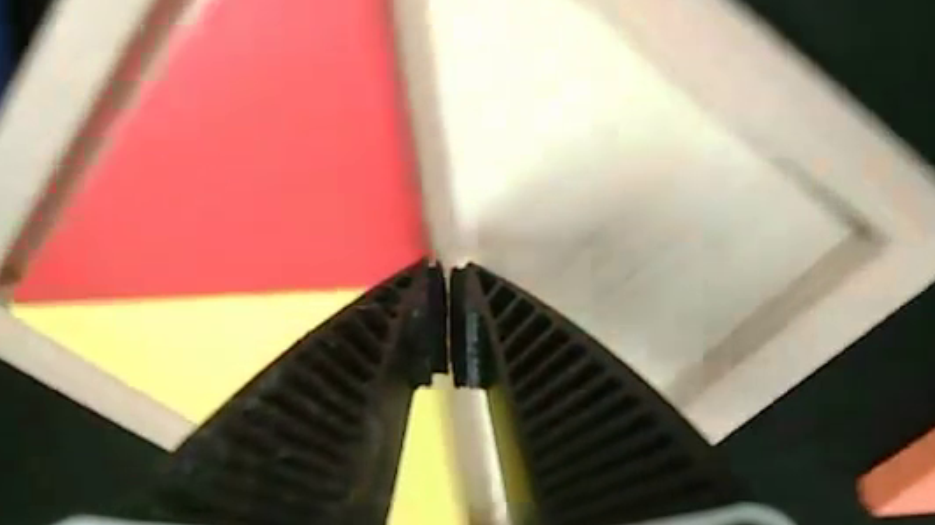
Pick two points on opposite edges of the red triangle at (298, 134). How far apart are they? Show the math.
Real size: about 4.4 cm
Edges: (169, 52), (419, 212)
Size in the image = sqrt((419 - 169)^2 + (212 - 52)^2) = 297 px
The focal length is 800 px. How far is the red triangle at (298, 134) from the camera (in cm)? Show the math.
Distance from the camera = focal length * real size / size in the image = 800 * 4.4 / 297 = 11.9 cm
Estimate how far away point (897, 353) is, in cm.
14.0
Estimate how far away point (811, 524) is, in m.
0.161
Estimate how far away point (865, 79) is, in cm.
11.6
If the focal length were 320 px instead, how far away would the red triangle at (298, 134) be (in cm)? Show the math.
Distance from the camera = focal length * real size / size in the image = 320 * 4.4 / 297 = 4.7 cm
